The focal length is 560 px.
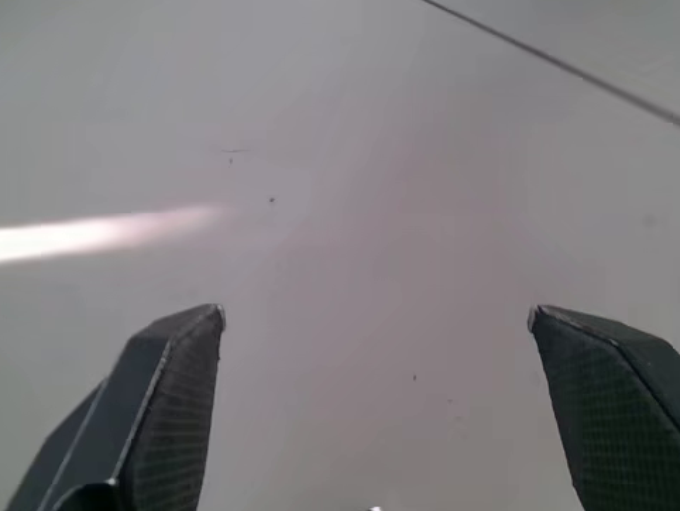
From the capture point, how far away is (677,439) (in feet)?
0.208

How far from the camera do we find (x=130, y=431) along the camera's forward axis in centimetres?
6.0

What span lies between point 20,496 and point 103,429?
10 mm

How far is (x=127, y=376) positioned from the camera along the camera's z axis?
0.069 metres

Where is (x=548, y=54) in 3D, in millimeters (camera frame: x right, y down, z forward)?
(67, -65, 185)

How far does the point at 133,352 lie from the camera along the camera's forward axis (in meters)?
0.073

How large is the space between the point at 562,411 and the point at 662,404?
28 mm

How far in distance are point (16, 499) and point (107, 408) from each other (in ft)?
0.043

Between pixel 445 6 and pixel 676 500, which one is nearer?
pixel 676 500

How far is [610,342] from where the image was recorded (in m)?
0.078

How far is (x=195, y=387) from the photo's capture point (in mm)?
79

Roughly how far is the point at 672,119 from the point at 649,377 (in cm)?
12.9

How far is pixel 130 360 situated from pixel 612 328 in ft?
0.226

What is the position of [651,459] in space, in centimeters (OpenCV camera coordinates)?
(3.8, 2.5, 6.8)

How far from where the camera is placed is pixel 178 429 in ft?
0.234

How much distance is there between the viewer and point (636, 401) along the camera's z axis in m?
0.071

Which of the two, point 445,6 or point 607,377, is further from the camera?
point 445,6

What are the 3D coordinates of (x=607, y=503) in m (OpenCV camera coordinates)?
(0.037, 0.035, 0.078)

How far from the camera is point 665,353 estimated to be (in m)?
0.074
